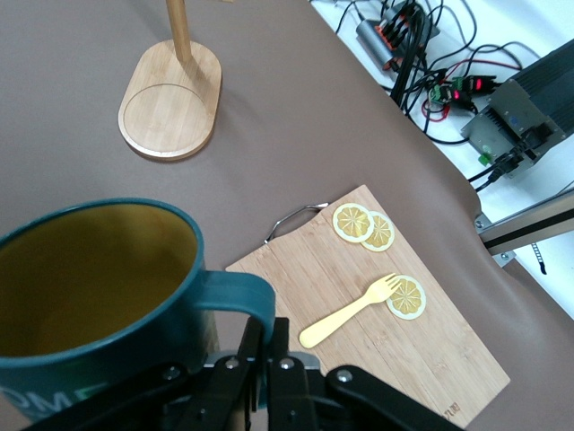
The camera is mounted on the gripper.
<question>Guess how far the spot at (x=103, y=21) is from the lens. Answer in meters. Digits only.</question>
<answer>0.565</answer>
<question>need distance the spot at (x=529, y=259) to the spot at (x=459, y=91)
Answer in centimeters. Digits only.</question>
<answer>30.8</answer>
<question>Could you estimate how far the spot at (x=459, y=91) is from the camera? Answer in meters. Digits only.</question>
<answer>0.613</answer>
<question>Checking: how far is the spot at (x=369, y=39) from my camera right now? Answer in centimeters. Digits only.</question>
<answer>63.3</answer>
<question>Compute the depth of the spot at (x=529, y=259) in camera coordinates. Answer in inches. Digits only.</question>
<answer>21.5</answer>
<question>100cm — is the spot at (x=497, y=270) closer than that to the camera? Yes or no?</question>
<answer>Yes.</answer>
